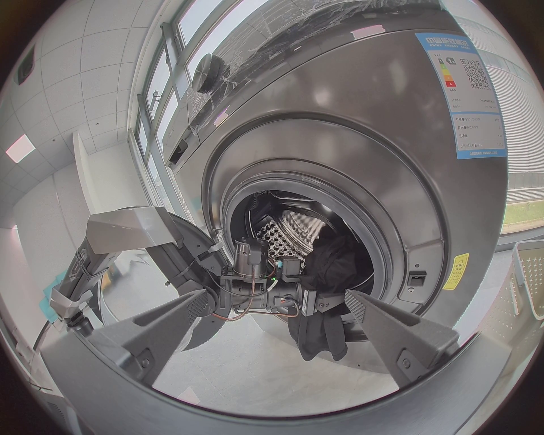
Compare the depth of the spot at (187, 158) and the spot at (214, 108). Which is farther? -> The spot at (187, 158)
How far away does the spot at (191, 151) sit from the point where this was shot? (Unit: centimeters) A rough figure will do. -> 25 centimetres
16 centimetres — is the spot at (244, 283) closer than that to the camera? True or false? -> False
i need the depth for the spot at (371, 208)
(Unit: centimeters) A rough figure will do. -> 13 centimetres
